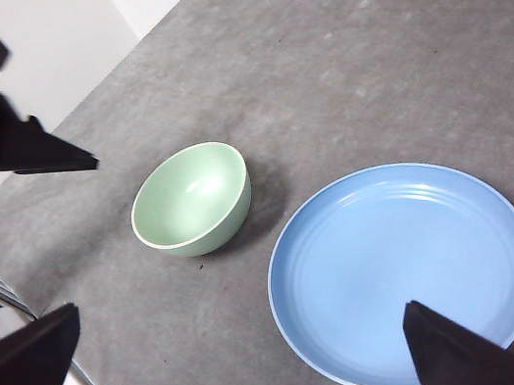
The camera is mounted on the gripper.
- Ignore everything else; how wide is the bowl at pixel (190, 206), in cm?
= 13.2
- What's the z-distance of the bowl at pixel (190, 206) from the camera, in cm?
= 51.7
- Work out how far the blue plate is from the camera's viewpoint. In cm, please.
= 37.9
